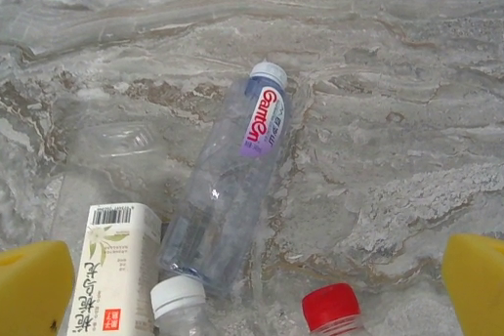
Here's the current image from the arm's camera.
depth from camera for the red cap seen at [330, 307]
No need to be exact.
about 21 cm
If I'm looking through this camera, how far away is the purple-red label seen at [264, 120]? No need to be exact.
about 28 cm
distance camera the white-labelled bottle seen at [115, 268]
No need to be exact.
about 23 cm
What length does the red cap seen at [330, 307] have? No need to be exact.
about 3 cm
